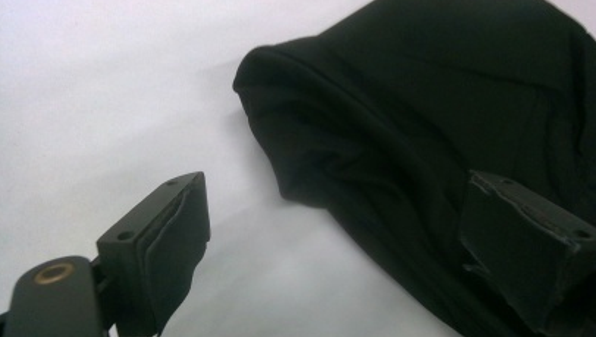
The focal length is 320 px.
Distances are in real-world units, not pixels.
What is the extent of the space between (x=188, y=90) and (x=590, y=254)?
0.489 ft

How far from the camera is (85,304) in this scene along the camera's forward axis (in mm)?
54

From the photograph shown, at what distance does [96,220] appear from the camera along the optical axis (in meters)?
0.123

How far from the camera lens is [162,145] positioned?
0.452 feet

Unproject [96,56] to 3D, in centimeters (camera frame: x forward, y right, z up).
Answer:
(14.7, -9.3, 5.2)

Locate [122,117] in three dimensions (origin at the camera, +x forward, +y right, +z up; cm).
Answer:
(13.9, -7.6, 2.2)

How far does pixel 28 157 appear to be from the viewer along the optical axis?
0.417 ft

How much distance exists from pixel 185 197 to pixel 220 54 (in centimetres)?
10.0

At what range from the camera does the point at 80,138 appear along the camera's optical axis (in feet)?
0.436

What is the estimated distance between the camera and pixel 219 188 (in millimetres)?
136

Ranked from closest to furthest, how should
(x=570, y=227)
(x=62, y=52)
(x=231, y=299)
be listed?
(x=570, y=227) < (x=231, y=299) < (x=62, y=52)

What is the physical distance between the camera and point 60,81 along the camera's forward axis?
0.459ft

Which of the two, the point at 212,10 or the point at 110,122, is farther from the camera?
the point at 212,10

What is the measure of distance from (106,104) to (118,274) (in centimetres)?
10.3

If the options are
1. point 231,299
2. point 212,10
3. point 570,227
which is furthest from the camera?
point 212,10

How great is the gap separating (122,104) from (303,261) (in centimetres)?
10.4

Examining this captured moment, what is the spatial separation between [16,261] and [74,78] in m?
0.078

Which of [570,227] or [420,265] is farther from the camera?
[420,265]

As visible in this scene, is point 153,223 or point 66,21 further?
point 66,21

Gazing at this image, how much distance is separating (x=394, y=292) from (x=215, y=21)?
15.5cm

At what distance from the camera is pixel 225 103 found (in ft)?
0.490

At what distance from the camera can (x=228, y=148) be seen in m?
0.142

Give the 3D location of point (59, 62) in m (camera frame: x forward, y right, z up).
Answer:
(0.143, -0.107, 0.048)
